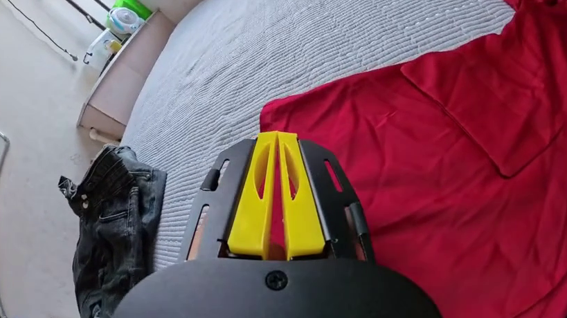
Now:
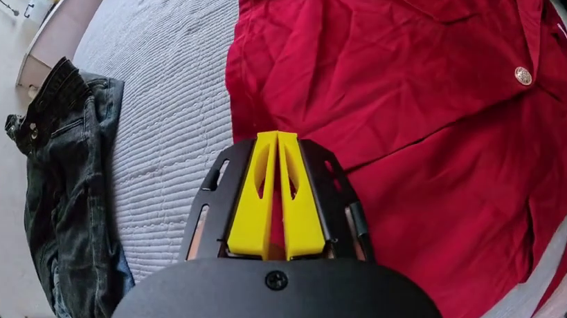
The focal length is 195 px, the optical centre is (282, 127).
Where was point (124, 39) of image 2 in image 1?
[171, 117]
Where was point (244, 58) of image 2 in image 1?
hidden
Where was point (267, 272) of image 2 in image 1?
on the gripper
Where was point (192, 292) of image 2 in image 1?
on the gripper
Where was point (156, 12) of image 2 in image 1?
[198, 95]
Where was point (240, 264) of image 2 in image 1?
on the gripper
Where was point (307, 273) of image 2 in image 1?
on the gripper
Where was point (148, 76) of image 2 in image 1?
[186, 182]
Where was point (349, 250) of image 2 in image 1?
on the gripper
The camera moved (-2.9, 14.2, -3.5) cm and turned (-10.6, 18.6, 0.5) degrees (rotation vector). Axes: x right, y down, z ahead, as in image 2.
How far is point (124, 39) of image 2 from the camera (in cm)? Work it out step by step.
In image 1: (171, 117)
Lens distortion: too large to triangulate
Estimated depth ≈ 42.3 cm
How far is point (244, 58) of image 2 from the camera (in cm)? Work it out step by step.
In image 1: hidden, so can't triangulate
Estimated depth ≈ 23.1 cm
